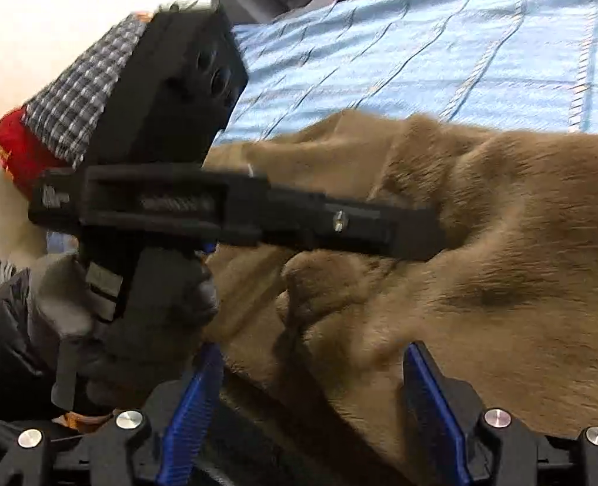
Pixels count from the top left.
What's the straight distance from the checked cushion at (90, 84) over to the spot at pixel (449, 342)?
Approx. 91.7 cm
